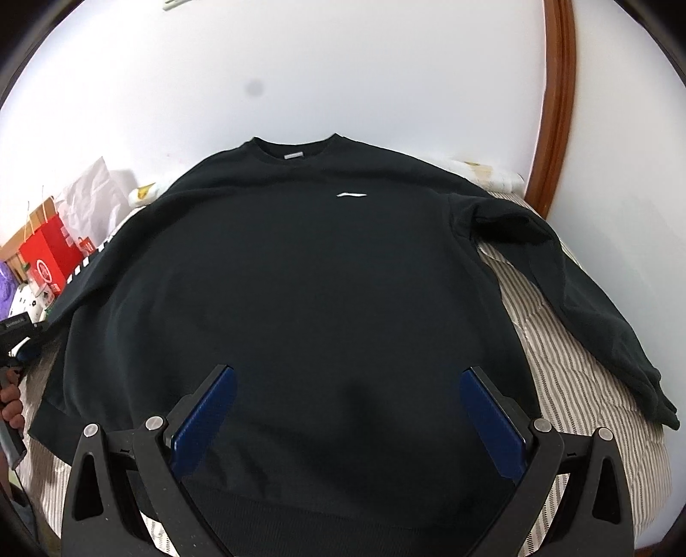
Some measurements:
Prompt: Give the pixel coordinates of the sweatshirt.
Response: (326, 274)

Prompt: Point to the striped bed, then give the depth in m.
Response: (570, 377), 0.169 metres

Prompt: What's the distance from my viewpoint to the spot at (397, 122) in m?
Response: 0.435 metres

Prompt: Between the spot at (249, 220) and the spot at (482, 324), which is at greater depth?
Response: The spot at (249, 220)

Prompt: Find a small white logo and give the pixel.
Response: (352, 195)

